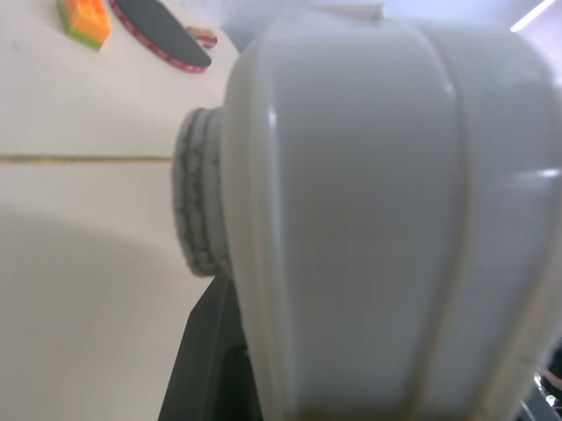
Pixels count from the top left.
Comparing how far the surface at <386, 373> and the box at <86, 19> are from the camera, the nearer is the surface at <386, 373>.
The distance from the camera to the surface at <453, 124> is 4.5 centimetres.
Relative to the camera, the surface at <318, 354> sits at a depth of 5.0 centimetres.
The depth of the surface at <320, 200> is 4.5 centimetres.
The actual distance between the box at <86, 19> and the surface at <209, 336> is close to 28.3 centimetres.
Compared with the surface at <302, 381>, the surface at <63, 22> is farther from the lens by 20.4 centimetres.
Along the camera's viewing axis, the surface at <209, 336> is 6.2 centimetres out.
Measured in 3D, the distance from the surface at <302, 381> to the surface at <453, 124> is 4.2 centimetres.
